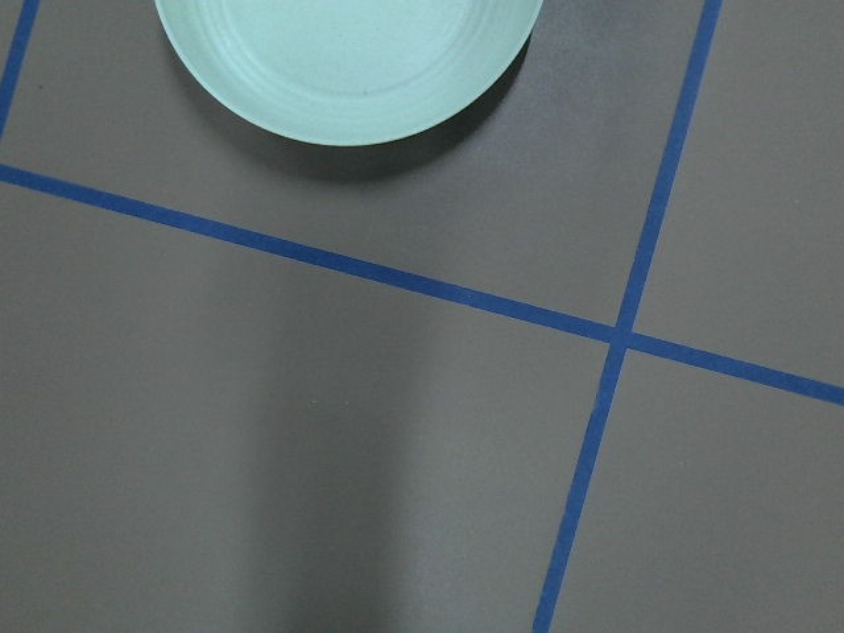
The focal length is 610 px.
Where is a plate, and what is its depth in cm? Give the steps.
Location: (321, 71)
Opposite edges: (190, 72), (503, 72)
Size in the image = 503 − 190 = 313 px
Real size ≈ 17.5 cm
Depth = focal length × real size / size in the image = 610 × 17.5 / 313 = 34.1 cm
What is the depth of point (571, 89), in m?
0.365
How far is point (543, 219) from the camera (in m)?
0.366
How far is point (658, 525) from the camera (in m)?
0.365
